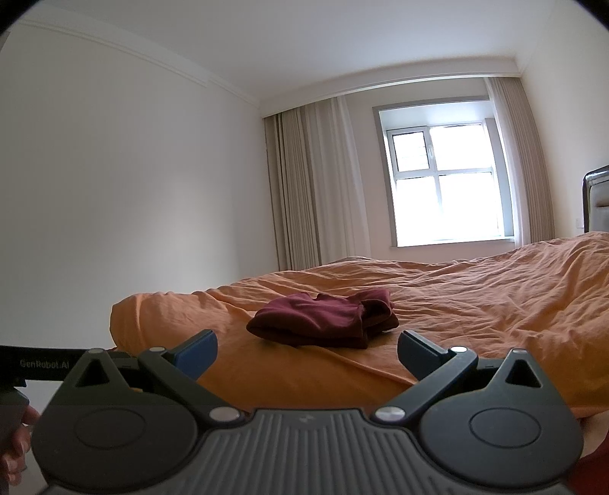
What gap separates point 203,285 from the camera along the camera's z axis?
2299mm

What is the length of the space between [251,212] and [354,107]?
171.7 centimetres

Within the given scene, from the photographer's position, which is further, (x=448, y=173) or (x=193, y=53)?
(x=448, y=173)

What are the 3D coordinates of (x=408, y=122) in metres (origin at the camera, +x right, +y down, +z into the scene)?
(1.295, -1.809, 3.157)

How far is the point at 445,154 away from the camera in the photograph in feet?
10.48

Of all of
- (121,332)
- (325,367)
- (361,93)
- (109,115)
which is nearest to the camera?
(325,367)

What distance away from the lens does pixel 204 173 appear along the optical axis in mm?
2345

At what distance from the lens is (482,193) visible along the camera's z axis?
3029 mm

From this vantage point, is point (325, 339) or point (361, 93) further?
point (361, 93)

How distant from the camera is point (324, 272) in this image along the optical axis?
3.369 feet

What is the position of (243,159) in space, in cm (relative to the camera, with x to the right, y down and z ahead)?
(-69.4, -111.6, 286.2)

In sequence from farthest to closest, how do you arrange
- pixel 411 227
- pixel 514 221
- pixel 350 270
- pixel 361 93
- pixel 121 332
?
pixel 411 227, pixel 361 93, pixel 514 221, pixel 350 270, pixel 121 332

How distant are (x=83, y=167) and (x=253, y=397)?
5.861 feet

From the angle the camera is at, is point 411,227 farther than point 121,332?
Yes

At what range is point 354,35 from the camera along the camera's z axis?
1945mm

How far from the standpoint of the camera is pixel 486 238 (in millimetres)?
2629

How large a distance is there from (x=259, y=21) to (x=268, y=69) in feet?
2.61

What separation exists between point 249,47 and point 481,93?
8.249ft

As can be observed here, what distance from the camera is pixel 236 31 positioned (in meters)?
1.71

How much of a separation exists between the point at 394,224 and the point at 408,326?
2626 millimetres

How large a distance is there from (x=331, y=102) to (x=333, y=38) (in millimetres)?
994

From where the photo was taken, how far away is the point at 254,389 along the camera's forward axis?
374mm

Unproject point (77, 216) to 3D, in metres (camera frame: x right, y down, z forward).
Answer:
(-1.385, -0.277, 1.266)
